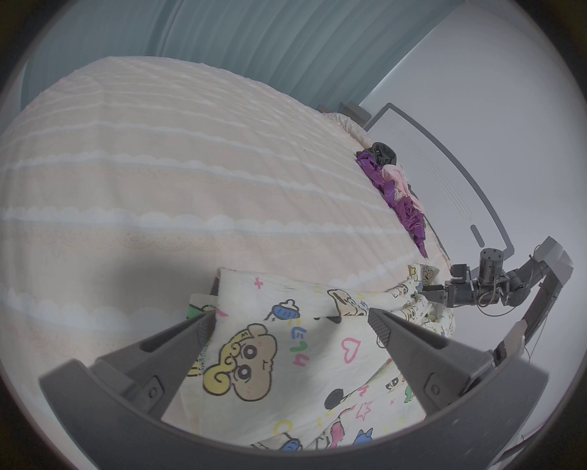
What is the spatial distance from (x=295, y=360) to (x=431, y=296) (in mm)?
353

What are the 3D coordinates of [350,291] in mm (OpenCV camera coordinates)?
(64, 63, 167)

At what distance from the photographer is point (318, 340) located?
0.101 m

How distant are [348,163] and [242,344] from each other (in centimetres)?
55.6

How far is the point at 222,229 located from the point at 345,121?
1.246 meters

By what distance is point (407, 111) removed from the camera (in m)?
0.907

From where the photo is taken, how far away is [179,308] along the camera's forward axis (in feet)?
0.276

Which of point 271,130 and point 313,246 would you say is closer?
point 313,246

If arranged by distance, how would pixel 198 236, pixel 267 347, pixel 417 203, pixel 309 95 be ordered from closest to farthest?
1. pixel 267 347
2. pixel 198 236
3. pixel 417 203
4. pixel 309 95

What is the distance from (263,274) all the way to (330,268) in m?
0.086

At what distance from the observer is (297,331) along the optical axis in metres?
0.100

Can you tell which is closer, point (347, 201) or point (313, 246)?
point (313, 246)

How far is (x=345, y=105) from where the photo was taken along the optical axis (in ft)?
4.171

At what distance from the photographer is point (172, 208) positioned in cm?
11.5

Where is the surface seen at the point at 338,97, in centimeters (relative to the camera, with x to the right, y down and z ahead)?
(44.8, -134.7, 121.2)

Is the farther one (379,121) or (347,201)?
(379,121)

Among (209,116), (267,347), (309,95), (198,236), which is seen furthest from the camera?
(309,95)

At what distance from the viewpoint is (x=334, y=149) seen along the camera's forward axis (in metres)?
0.503

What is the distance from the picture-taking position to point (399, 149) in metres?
1.008

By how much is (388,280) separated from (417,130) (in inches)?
52.74

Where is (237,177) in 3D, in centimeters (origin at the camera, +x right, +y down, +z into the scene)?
(-6.6, -6.9, 17.6)

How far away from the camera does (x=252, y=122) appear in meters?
0.286
